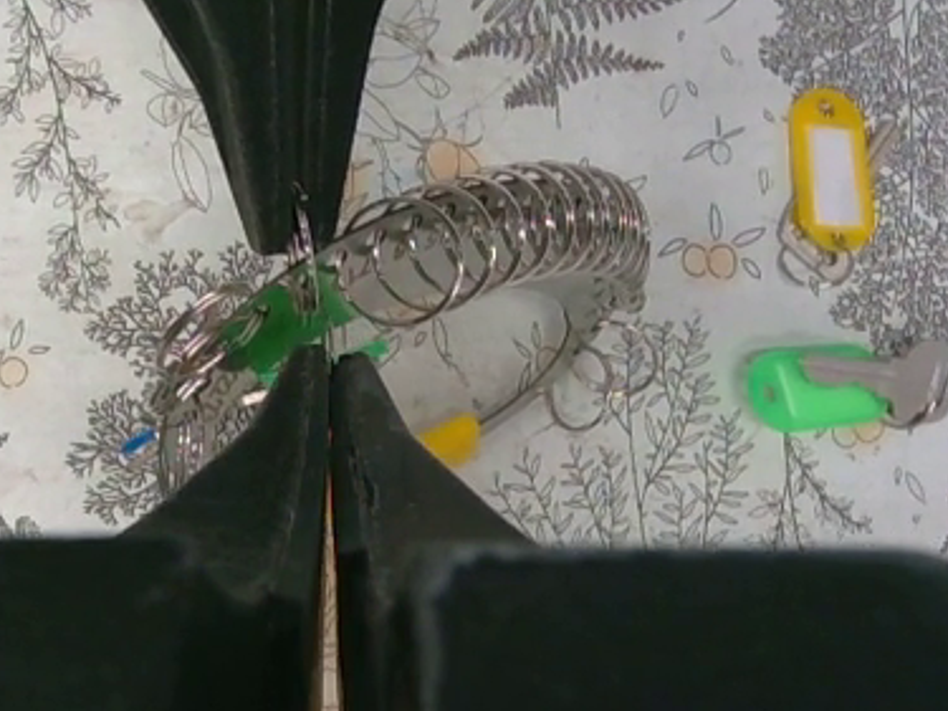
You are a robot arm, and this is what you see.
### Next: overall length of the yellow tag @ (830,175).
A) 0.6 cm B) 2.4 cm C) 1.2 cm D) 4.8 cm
D)

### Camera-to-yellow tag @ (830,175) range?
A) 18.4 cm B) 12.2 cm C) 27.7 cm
C)

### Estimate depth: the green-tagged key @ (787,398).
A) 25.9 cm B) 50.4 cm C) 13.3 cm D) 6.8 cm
A)

